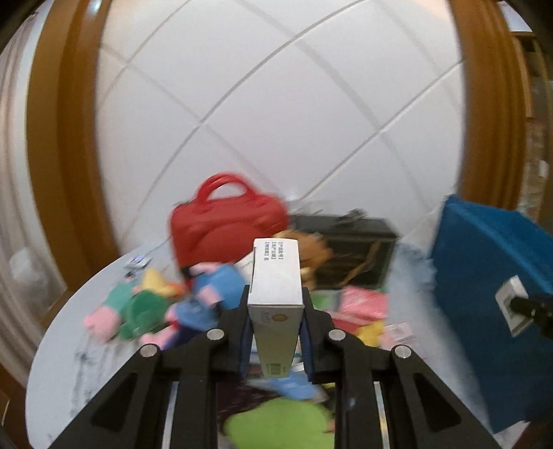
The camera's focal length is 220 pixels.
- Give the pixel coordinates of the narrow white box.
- [275, 281]
